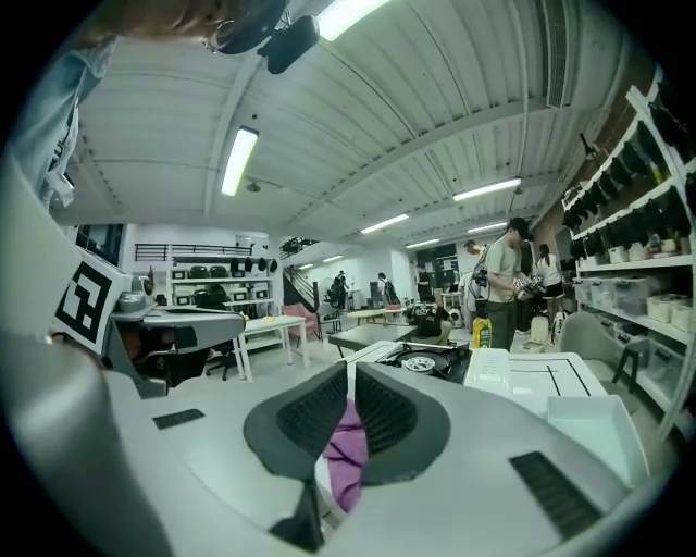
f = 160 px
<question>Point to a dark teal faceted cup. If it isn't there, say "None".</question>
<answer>None</answer>
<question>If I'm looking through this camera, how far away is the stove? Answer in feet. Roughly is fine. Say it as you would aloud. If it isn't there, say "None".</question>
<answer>One foot</answer>
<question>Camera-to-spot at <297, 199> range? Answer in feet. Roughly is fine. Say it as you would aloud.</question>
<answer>Ten feet</answer>
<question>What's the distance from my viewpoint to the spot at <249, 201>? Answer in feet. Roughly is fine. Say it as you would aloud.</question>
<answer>Nine feet</answer>
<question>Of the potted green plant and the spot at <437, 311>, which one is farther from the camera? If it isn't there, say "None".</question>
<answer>None</answer>
